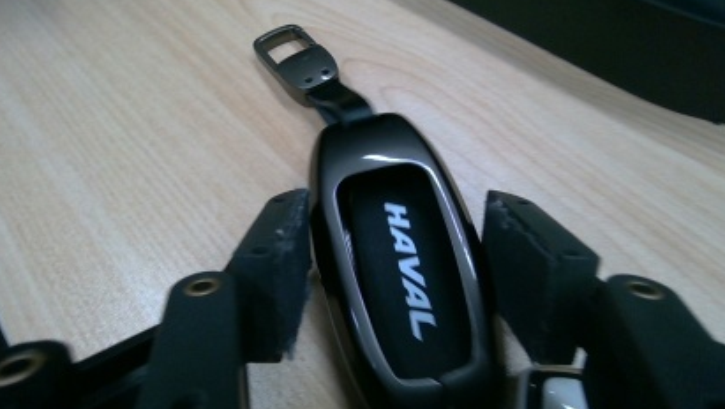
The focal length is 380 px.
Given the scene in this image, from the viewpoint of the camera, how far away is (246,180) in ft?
0.414

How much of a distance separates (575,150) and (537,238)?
0.221ft

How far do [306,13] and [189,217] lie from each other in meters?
0.103

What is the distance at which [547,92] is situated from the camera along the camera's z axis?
137 millimetres

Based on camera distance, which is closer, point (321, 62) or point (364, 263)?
point (364, 263)

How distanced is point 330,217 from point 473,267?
0.108 feet

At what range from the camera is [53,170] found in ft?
0.436

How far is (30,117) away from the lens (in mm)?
146

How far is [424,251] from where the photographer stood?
0.084 m

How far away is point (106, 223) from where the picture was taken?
0.122 meters

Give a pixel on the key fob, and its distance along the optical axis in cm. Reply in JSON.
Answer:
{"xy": [397, 267], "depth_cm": 8.2}

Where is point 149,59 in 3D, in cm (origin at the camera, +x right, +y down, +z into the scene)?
(-8.8, -6.0, 15.8)

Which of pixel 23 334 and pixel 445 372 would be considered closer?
pixel 445 372

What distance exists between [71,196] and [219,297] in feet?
0.325

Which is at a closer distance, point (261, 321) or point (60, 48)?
point (261, 321)

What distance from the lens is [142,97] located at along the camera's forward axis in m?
0.148

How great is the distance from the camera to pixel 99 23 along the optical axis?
0.172 m

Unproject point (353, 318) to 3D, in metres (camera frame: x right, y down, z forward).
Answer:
(-0.002, 0.023, 0.077)
